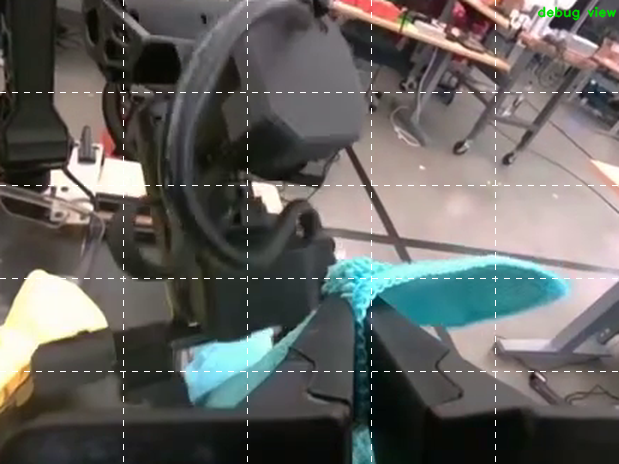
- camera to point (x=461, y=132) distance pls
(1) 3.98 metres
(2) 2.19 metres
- 1
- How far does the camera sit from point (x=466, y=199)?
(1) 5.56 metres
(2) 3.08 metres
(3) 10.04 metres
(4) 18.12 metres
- 2
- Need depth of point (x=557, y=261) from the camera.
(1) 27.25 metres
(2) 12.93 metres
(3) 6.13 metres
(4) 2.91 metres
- 4
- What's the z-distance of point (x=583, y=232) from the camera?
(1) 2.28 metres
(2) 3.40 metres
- 2
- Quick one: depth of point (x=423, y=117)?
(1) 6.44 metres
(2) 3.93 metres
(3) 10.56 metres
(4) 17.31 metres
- 2
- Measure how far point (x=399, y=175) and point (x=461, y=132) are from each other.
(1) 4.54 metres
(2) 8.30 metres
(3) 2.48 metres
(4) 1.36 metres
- 4
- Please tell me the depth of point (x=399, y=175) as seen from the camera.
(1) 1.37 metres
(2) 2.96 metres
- 2
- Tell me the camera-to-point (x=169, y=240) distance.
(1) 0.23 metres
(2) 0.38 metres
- 1
